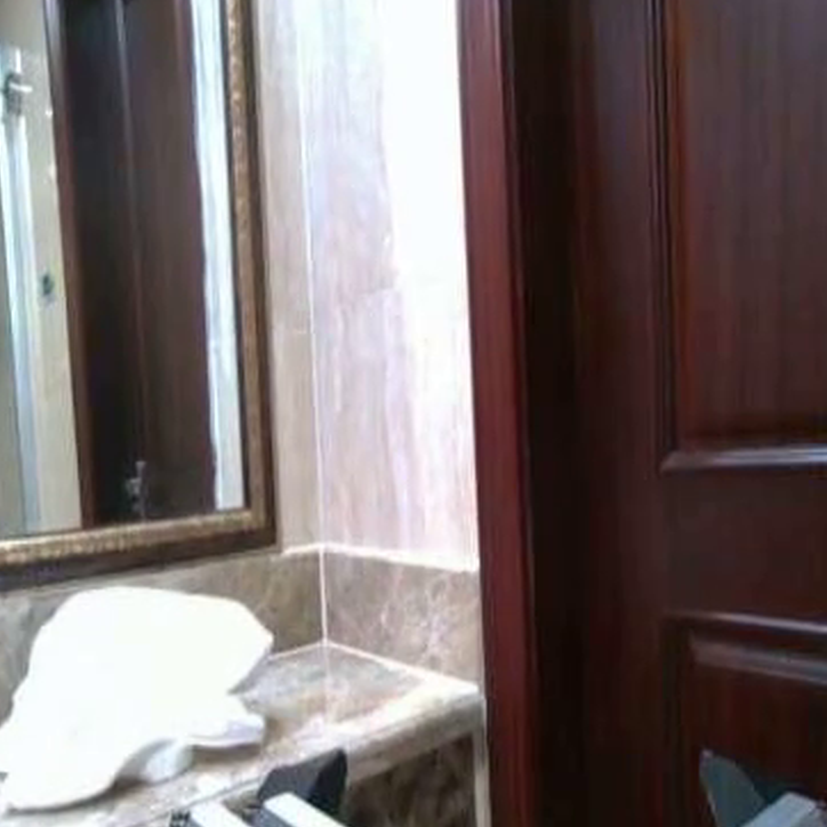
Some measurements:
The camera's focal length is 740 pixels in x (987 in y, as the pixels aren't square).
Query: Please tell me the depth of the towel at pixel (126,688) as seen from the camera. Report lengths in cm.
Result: around 76.8 cm
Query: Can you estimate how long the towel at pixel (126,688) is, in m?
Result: around 0.276 m
